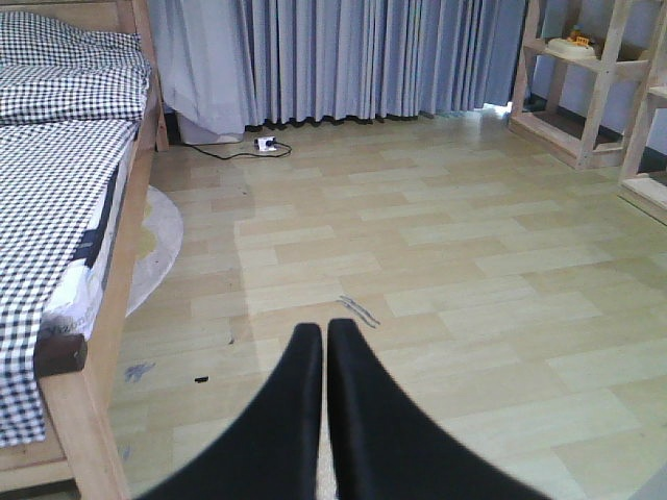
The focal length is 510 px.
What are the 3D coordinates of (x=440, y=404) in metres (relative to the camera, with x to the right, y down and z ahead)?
(0.290, 0.434, 1.286)

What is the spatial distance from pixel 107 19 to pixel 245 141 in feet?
2.913

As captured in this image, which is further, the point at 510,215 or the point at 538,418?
the point at 510,215

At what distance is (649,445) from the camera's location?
1.191 meters

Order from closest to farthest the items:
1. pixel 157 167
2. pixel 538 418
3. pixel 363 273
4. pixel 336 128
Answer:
pixel 538 418
pixel 363 273
pixel 157 167
pixel 336 128

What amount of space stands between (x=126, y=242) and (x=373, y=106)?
2.098 m

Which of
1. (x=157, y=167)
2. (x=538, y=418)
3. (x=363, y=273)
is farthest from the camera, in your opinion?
(x=157, y=167)

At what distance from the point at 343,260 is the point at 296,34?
5.092 ft

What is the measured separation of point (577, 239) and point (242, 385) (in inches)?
55.09

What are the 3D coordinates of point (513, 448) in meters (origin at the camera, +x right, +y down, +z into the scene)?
(0.430, 0.496, 1.182)

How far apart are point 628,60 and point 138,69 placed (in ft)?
7.248

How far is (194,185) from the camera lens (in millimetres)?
2396

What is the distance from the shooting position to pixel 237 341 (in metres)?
1.478

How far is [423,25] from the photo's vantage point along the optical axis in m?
2.940

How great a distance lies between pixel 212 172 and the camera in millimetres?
2533

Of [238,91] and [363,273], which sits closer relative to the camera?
[363,273]

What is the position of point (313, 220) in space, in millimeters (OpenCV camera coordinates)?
(-39, -36, 2113)

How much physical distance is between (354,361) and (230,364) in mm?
1372

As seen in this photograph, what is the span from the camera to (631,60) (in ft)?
8.033

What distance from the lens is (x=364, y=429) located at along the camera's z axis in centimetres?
7.5

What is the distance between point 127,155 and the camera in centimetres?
155.2

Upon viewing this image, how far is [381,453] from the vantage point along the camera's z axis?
2.69 inches

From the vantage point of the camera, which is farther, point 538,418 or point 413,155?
point 413,155
